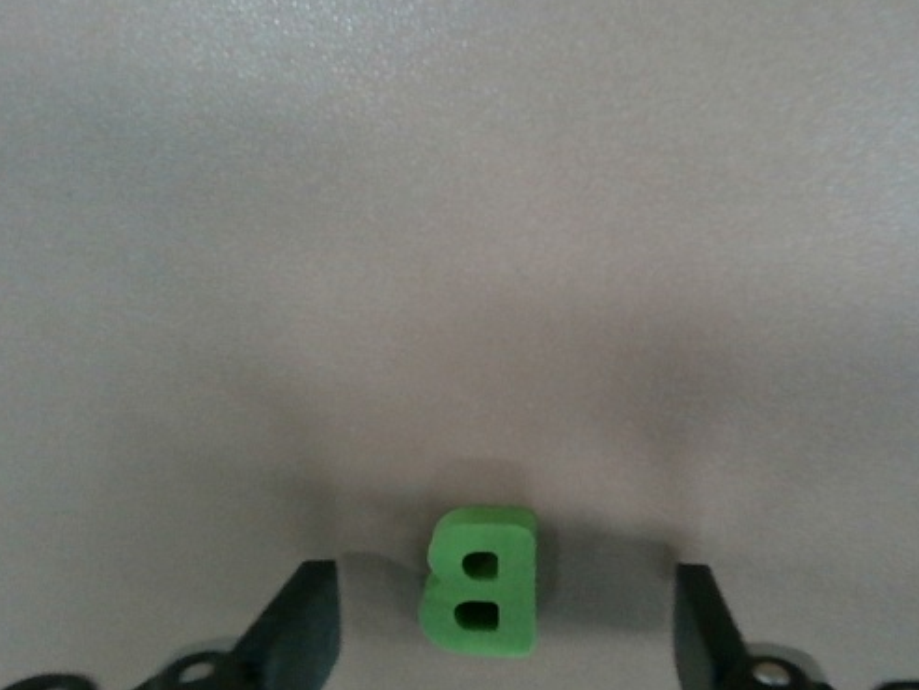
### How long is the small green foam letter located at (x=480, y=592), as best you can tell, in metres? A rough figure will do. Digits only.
0.03

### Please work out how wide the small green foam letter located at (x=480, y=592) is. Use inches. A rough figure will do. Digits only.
1

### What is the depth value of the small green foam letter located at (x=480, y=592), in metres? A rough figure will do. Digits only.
0.15

